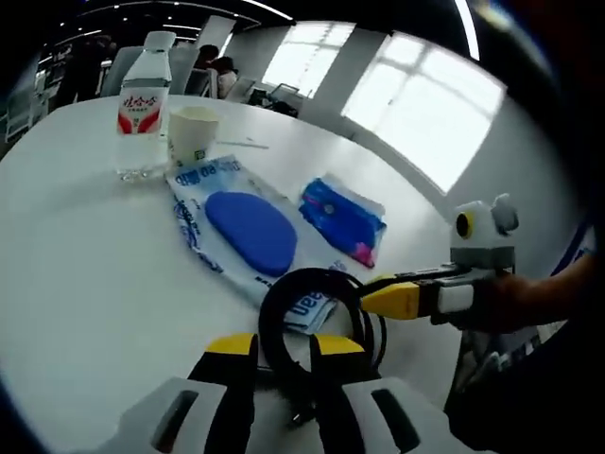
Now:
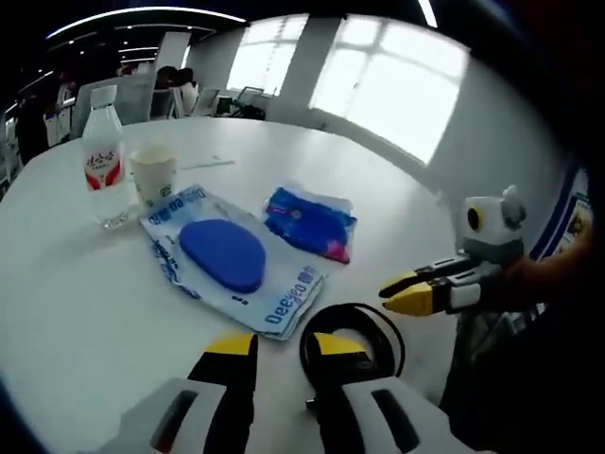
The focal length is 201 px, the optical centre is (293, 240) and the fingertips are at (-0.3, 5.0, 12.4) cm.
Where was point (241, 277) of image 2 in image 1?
[269, 259]
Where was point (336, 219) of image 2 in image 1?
[367, 222]
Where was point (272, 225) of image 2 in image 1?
[305, 213]
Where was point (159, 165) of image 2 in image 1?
[202, 123]
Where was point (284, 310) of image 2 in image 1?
[311, 302]
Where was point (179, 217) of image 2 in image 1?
[209, 183]
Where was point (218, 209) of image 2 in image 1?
[252, 185]
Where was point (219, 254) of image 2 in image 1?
[248, 230]
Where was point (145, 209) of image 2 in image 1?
[173, 168]
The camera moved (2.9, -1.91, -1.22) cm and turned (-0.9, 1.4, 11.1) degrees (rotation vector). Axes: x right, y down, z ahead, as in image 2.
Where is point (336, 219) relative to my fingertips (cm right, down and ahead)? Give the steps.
Match in image 1: (367, 222)
Lens distortion: too large to triangulate
Depth by eye ≈ 28.7 cm
Right of the camera = (x - centre x) * depth / focal length = (336 - 293) * 28.7 / 201 = 6.1 cm
Down from the camera = (y - centre y) * depth / focal length = (219 - 240) * 28.7 / 201 = -3.0 cm
From the fingertips = (right, down, depth) - fingertips = (6.1, -3.0, 28.7) - (-0.3, 5.0, 12.4) = (6.4, -8.0, 16.3) cm
Would the fingertips close on that exact spot? no
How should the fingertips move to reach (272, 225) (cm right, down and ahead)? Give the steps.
Match in image 1: (305, 213)
Lens distortion: small
With the camera's turn undone = (305, 213) rotated by (0.9, -1.4, -11.1) degrees = (294, 208)
Disparity in x = 294 - 272 = 22 px
Pixels from centre = 294 - 293 = 1 px
Depth = (focal length * move right - pixels from centre * move ahead) / disparity = (201 * 2.9 - 1 * (-1.22)) / 22 = (582.9 - (-1.22)) / 22 = 584.12 / 22 = 26.6 cm
Right of the camera = (x - centre x) * depth / focal length = (272 - 293) * 26.6 / 201 = -2.8 cm
Down from the camera = (y - centre y) * depth / focal length = (225 - 240) * 26.6 / 201 = -2.0 cm
From the fingertips = (right, down, depth) - fingertips = (-2.8, -2.0, 26.6) - (-0.3, 5.0, 12.4) = (-2.5, -7.0, 14.2) cm
Would the fingertips close on that exact spot? no
